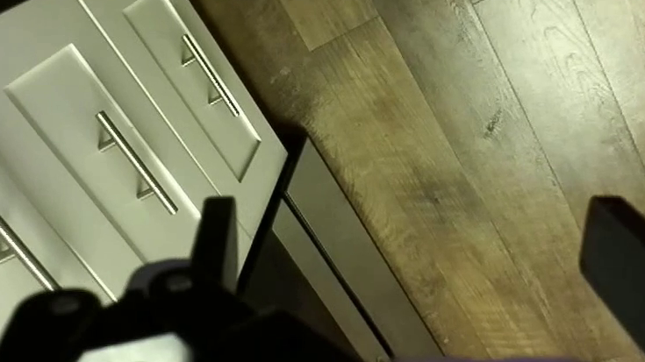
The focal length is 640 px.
The estimated depth of the spot at (189, 289) from the camera is 0.1 metres.
Of the two, the spot at (369, 285) and the spot at (38, 270), the farther is the spot at (369, 285).
From the viewpoint of this photo, the spot at (484, 51) is 1.2 metres away.
Judging by eye, the spot at (504, 287) is 1.5 metres from the camera.
From where the picture was taken, the spot at (383, 242) is about 1.5 metres away.
From the viewpoint of this photo, the spot at (393, 340) is 1.3 metres away.
